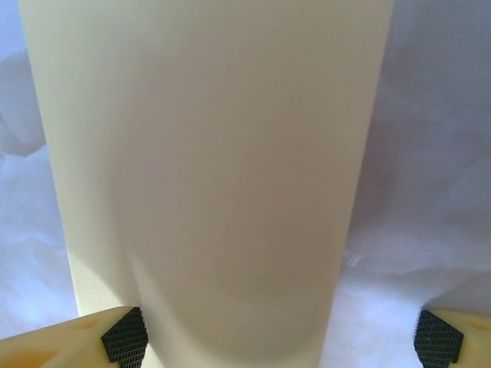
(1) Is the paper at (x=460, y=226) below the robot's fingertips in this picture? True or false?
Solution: False
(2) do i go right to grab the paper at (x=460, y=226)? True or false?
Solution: True
